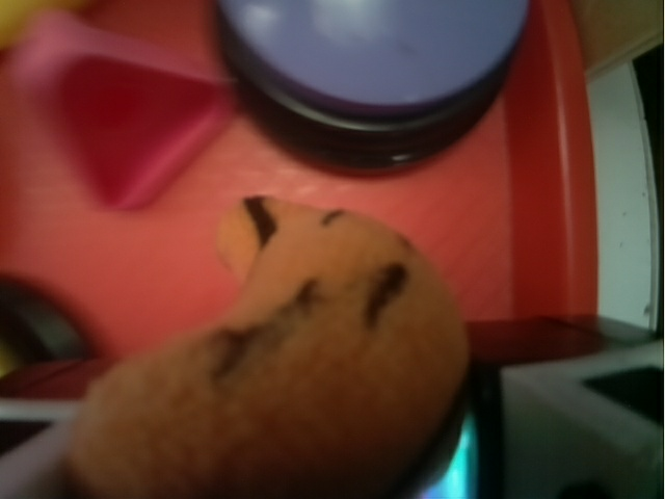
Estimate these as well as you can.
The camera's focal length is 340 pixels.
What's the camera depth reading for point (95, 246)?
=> 4.1 inches
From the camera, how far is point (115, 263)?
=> 4.1 inches
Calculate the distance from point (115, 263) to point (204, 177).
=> 1.5 inches
